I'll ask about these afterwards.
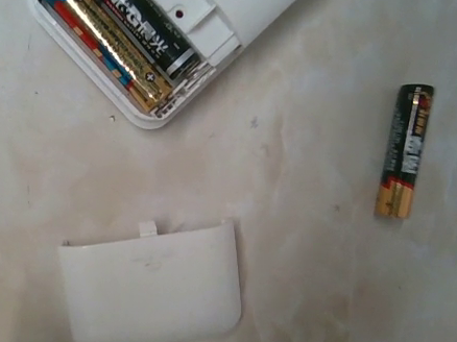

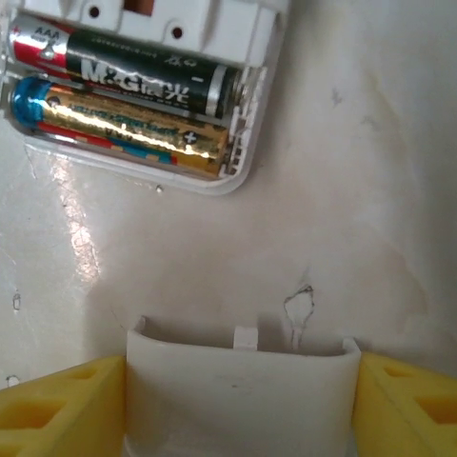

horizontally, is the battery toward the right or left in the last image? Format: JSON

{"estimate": "left"}

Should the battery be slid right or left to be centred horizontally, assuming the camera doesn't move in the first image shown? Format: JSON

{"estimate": "left"}

